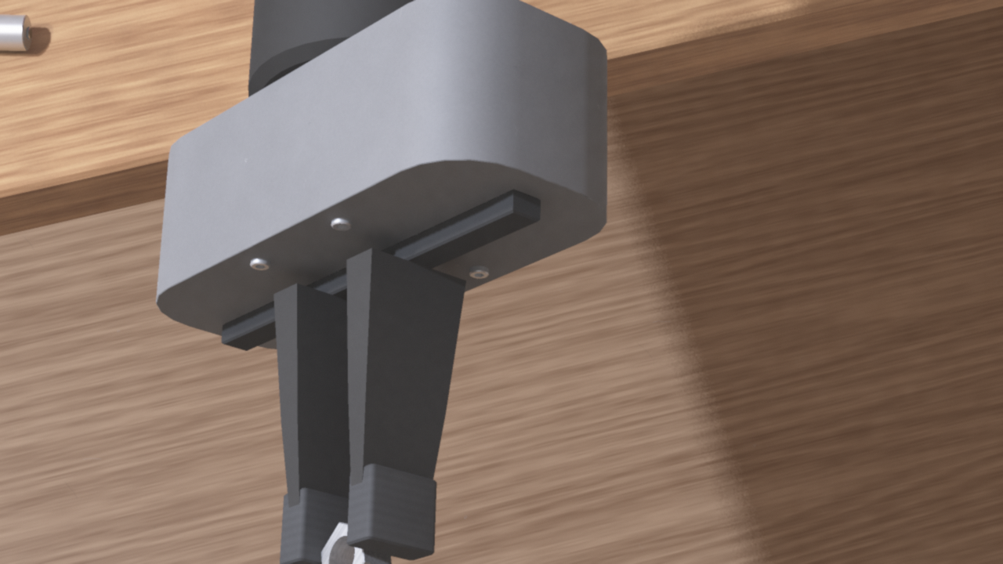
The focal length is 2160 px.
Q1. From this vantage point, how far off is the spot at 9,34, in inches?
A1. It's about 34 in away.

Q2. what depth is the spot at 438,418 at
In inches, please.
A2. Roughly 21 in from the viewpoint.

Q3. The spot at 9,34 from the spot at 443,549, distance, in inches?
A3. Somewhere around 35 in.

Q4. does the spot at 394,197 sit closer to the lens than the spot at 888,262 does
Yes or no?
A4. Yes

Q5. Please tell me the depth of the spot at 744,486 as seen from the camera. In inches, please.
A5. Approximately 67 in.

